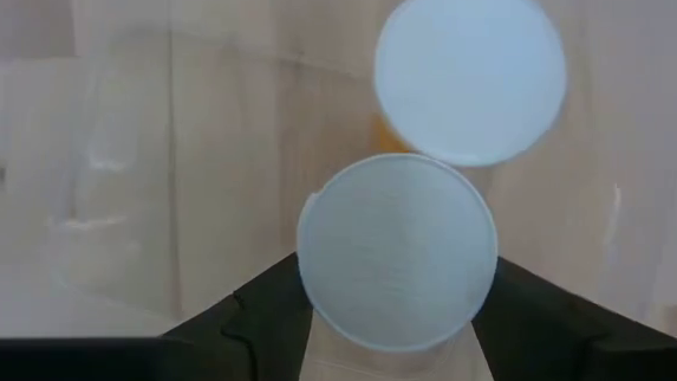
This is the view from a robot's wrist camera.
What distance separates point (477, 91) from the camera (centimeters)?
8.8 centimeters.
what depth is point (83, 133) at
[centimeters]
16.7 centimeters.
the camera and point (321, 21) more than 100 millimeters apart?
Yes.
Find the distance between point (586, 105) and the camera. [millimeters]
154 millimeters.
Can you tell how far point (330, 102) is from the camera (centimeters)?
16.1 centimeters.
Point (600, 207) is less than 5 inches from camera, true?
No.
